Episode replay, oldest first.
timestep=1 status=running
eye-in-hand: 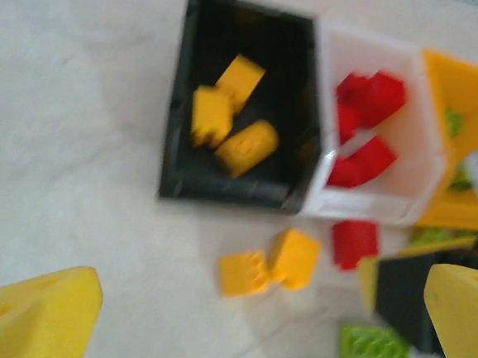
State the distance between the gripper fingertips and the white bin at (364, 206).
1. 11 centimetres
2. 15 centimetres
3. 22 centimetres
3.
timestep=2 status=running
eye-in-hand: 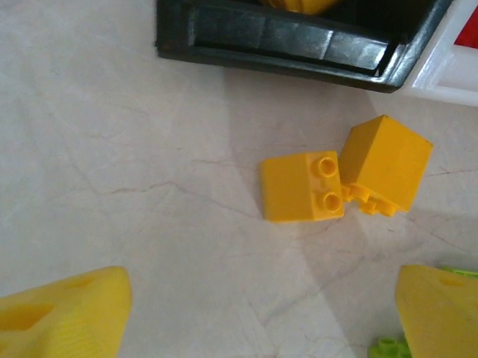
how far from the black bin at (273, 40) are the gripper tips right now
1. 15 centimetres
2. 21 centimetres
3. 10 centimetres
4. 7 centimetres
3.
